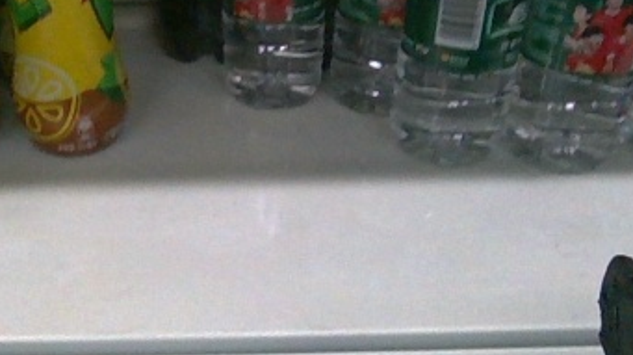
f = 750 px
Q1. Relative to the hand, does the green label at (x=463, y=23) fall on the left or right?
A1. Right.

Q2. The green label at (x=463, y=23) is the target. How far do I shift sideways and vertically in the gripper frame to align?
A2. Right by 0.113 meters, then down by 0.069 meters.

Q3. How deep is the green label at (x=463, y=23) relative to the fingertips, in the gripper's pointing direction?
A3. 0.278 meters.

